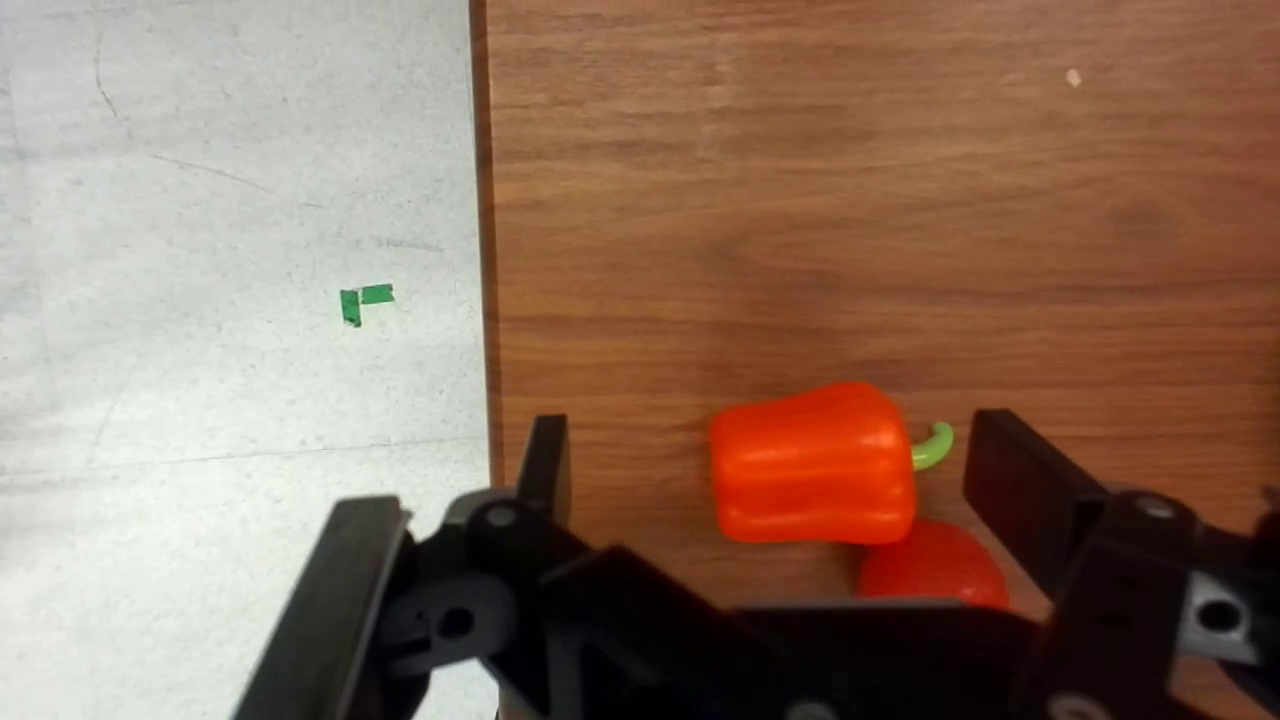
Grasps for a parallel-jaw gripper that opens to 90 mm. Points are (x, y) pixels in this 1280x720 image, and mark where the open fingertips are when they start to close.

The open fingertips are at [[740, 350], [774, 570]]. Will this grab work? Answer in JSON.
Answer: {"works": true}

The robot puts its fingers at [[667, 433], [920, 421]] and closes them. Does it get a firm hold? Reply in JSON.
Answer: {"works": true}

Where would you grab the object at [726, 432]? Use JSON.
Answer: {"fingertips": [[790, 351], [798, 553]]}

